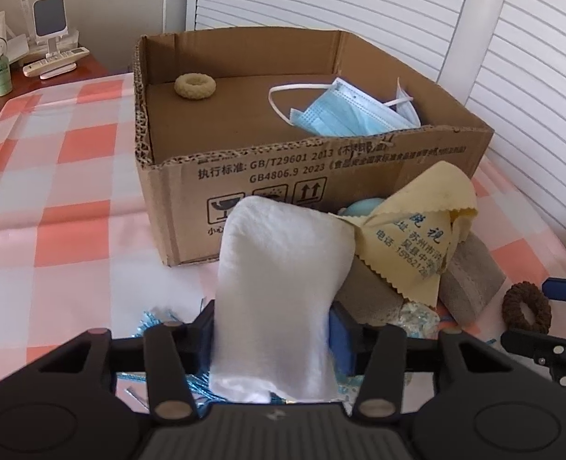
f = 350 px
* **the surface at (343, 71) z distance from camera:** 15.9 inches
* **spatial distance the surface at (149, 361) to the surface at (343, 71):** 16.5 inches
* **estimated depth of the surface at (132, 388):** 5.9 inches
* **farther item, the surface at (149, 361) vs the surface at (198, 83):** the surface at (198, 83)
